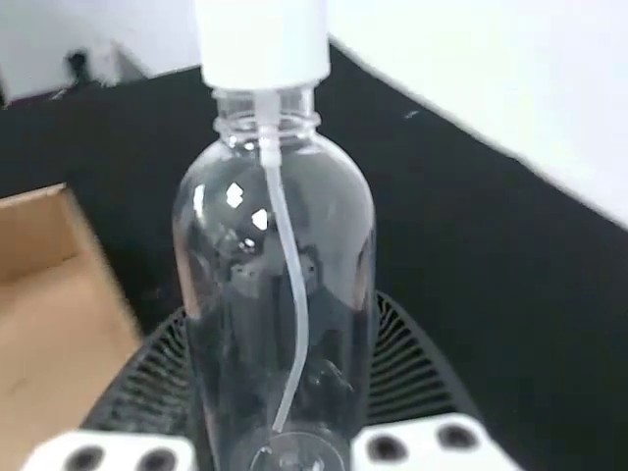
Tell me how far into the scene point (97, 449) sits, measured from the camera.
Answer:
approximately 7.4 centimetres
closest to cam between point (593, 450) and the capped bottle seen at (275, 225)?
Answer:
the capped bottle seen at (275, 225)
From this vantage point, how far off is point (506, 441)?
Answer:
approximately 21.4 centimetres
